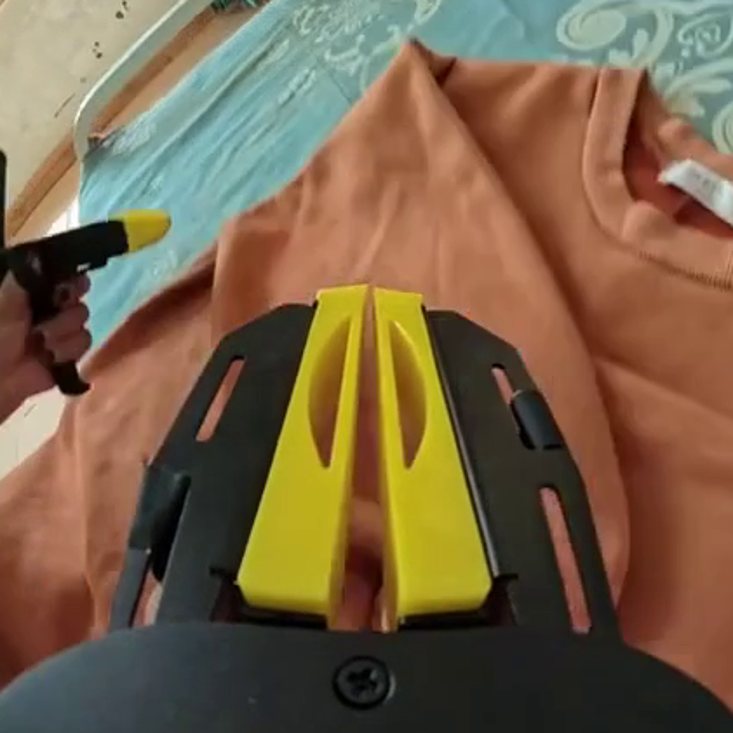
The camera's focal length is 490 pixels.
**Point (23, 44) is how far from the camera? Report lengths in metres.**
roughly 2.026 metres

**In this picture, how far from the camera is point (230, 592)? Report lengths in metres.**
roughly 0.064 metres

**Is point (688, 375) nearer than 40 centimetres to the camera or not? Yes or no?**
yes

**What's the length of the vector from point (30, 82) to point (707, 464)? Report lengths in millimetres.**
roughly 3461 millimetres

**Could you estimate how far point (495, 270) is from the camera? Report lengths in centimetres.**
roughly 30.5 centimetres

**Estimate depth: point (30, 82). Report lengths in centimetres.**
roughly 223.3 centimetres

